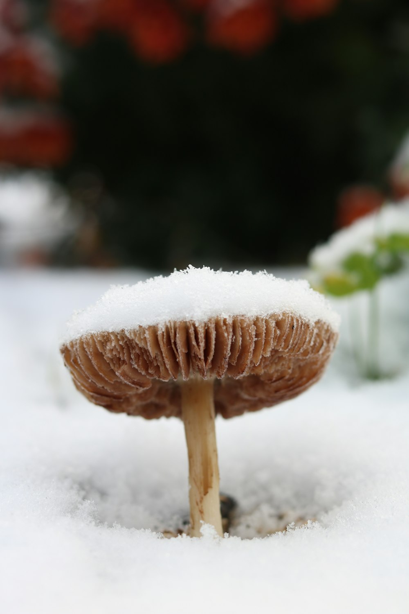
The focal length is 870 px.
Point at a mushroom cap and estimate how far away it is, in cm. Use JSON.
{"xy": [201, 353], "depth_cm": 17.2}
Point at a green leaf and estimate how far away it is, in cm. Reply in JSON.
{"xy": [362, 270], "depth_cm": 30.4}
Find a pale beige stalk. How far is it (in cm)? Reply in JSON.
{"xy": [201, 454], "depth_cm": 19.7}
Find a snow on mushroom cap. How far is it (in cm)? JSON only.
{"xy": [200, 300], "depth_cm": 16.9}
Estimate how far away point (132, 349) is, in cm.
17.4
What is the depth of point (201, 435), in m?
0.198
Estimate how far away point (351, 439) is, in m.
0.221
